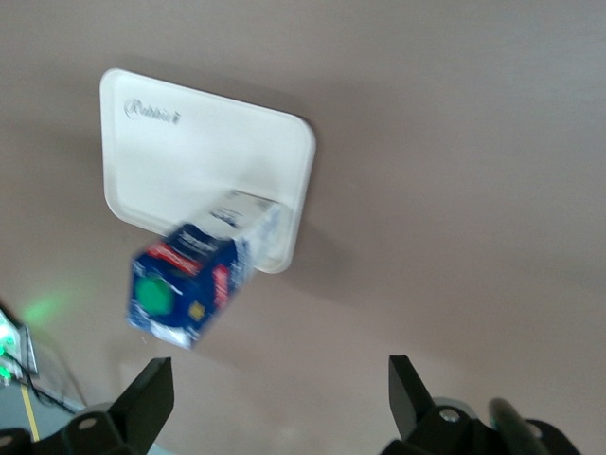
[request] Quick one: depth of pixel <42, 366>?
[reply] 83.5 cm
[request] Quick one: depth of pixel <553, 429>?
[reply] 9.4 cm
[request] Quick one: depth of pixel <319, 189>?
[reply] 46.0 cm
